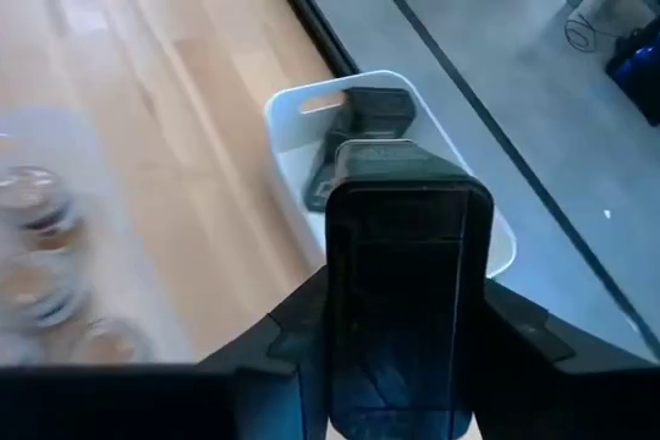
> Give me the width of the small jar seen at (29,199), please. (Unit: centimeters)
I'd estimate 4.5 centimeters.
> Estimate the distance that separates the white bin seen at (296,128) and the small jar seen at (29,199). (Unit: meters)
Around 0.213 meters.
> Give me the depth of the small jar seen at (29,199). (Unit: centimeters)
It's roughly 25.9 centimeters from the lens.
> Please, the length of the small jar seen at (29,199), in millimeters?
My estimate is 64 millimeters.
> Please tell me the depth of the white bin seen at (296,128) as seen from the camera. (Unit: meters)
It's 0.377 meters away.
